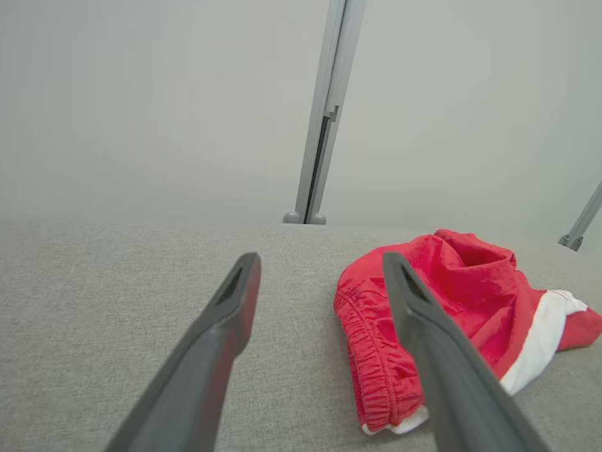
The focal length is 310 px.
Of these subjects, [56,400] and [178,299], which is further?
[178,299]

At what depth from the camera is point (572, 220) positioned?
38.68 inches

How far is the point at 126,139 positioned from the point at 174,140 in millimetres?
86

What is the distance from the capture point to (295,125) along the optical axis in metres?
0.679

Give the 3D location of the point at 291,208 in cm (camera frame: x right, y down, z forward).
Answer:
(-2.1, -4.3, 77.4)

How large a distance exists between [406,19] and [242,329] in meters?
0.733

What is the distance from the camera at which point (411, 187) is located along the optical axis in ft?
2.643

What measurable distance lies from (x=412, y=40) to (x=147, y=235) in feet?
2.082

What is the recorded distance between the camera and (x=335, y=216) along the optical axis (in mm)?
807

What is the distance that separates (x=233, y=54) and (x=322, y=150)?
10.31 inches

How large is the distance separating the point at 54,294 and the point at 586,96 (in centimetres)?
117.1

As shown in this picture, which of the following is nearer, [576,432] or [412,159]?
[576,432]

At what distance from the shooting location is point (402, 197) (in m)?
0.813

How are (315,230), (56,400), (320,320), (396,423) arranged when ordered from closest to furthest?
1. (396,423)
2. (56,400)
3. (320,320)
4. (315,230)

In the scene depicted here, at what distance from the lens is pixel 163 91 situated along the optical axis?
60.1 centimetres

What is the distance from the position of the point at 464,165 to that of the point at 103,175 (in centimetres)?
85.1

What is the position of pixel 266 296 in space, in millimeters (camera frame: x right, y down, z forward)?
(-30, 63, 278)

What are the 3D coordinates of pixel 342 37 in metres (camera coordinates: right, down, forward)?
(0.083, -0.374, 0.618)

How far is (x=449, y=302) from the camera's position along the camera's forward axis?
0.955 ft

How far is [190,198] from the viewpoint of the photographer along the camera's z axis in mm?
709

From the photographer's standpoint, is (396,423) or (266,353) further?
(266,353)

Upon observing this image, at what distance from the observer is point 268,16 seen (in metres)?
0.576

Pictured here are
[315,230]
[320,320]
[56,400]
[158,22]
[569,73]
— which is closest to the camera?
[56,400]
